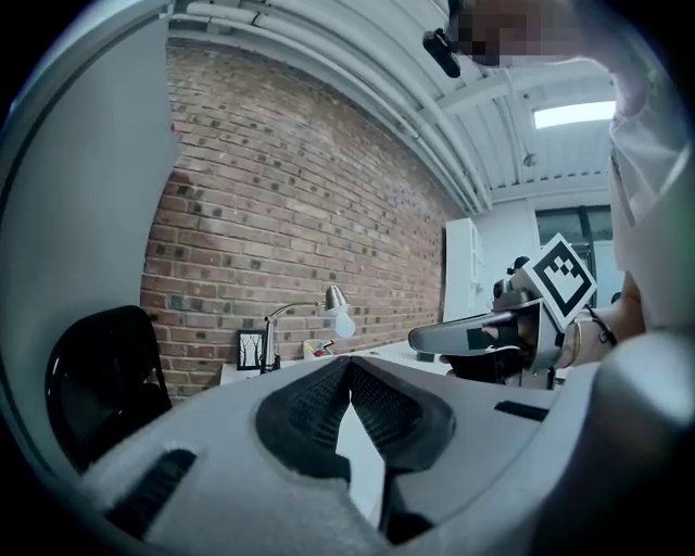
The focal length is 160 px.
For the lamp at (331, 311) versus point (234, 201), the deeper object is point (234, 201).
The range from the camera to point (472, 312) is 144 cm.
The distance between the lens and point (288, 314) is 68 cm.
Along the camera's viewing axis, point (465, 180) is 159 cm out.
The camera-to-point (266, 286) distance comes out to 63 cm.
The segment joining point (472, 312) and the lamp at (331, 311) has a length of 171 cm.
